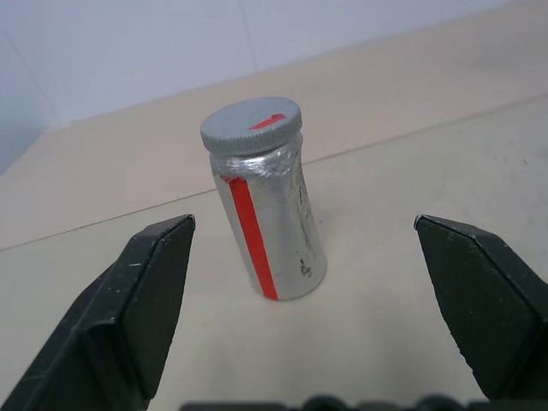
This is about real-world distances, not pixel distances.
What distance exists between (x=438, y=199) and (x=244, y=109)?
0.172 meters

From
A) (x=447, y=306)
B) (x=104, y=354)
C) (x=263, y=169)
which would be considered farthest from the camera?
(x=263, y=169)

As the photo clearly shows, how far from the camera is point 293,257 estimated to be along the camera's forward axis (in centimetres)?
19.8

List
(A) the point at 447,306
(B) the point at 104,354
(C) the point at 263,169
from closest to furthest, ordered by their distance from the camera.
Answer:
(B) the point at 104,354 < (A) the point at 447,306 < (C) the point at 263,169

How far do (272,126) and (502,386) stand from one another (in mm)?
127

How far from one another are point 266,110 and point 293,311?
0.392 feet

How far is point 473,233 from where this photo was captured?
0.261 feet

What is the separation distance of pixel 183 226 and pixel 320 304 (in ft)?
0.447

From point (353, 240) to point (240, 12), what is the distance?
585 millimetres

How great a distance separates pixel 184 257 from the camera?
0.093 m

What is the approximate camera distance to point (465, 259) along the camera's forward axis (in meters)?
0.079

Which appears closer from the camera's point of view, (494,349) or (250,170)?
(494,349)

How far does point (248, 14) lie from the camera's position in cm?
65.4

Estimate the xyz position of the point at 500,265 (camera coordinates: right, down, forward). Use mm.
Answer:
(46, 12, 68)

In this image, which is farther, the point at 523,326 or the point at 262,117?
the point at 262,117

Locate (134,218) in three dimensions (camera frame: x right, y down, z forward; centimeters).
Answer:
(-14.0, 1.2, 33.6)

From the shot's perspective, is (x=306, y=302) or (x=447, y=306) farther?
(x=306, y=302)

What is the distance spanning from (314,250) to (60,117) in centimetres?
72.0

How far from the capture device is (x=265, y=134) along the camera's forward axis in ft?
0.516

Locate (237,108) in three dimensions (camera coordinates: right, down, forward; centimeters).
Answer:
(-2.0, -5.4, 18.6)

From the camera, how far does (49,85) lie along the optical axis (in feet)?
2.204

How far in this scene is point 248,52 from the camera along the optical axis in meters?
0.688

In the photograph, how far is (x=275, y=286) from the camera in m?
0.207
